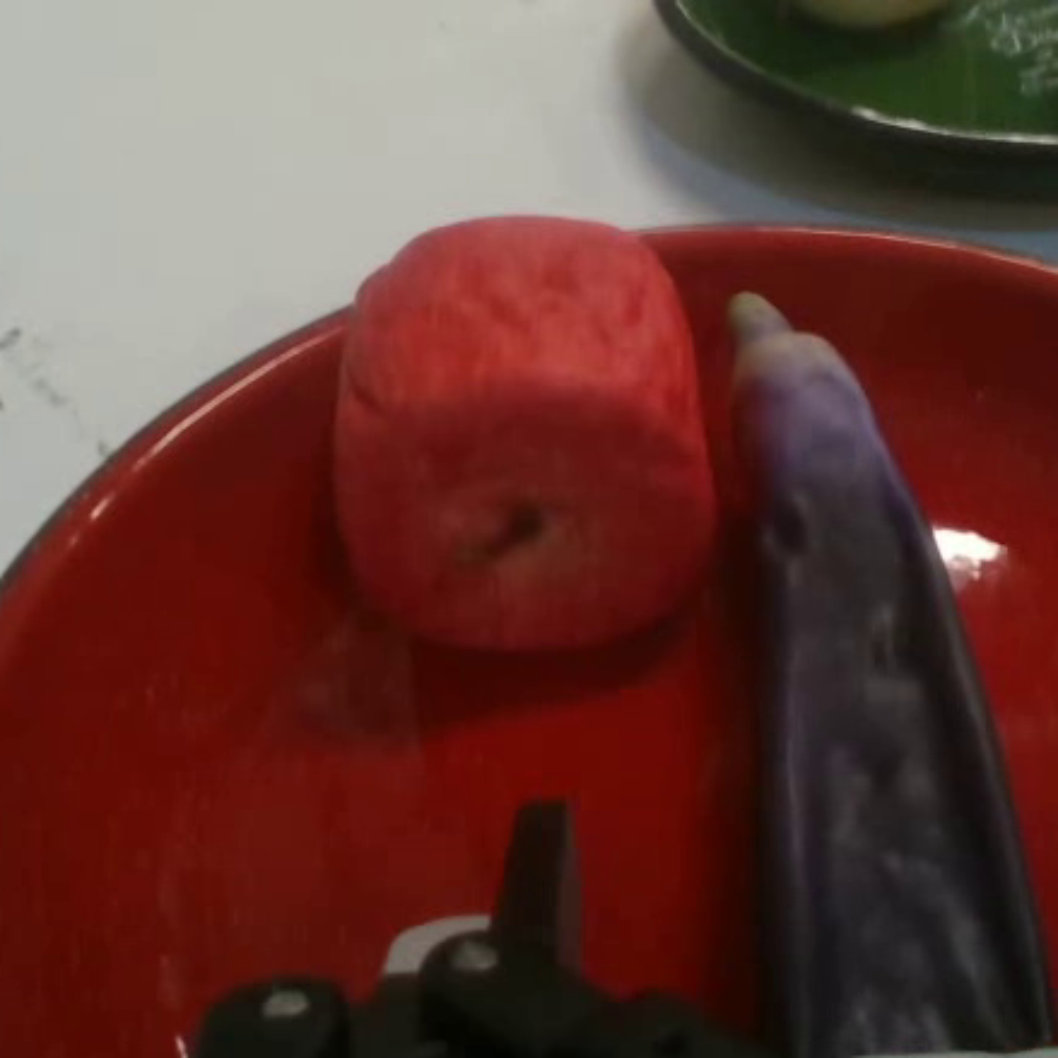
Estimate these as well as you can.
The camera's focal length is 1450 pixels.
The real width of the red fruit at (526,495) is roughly 6 cm.
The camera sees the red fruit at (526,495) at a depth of 24 cm.
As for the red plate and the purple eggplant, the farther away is the red plate.
